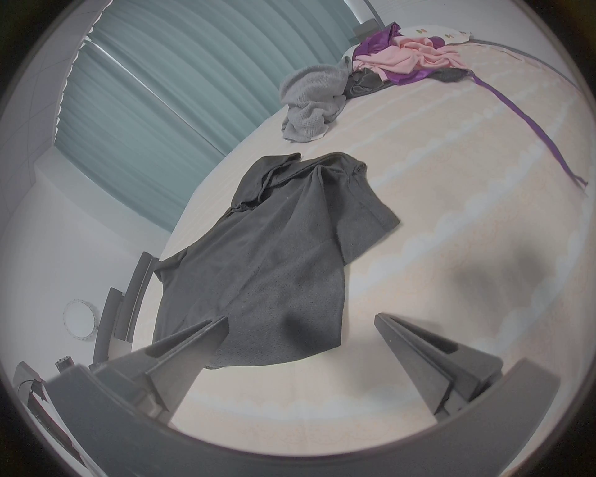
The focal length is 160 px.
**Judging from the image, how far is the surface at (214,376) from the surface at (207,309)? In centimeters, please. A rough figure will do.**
9 centimeters

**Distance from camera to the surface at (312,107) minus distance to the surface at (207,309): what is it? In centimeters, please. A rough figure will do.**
5 centimeters

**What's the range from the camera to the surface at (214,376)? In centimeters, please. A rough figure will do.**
13 centimeters

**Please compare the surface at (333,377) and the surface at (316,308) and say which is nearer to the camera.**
The surface at (333,377)

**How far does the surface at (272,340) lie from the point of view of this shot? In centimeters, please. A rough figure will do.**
12 centimeters

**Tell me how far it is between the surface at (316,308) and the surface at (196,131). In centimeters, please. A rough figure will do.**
178 centimeters

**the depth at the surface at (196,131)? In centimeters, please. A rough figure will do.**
118 centimeters

